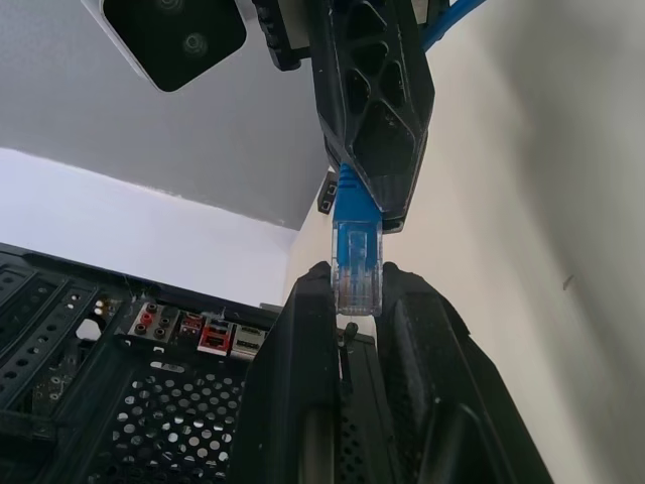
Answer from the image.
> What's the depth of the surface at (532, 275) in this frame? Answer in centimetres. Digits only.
16.9
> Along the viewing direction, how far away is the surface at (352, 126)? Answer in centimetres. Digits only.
8.6
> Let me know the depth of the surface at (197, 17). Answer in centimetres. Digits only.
11.9
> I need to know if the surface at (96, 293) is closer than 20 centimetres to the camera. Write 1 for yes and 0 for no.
0
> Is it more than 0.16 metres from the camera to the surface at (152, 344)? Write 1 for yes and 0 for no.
1
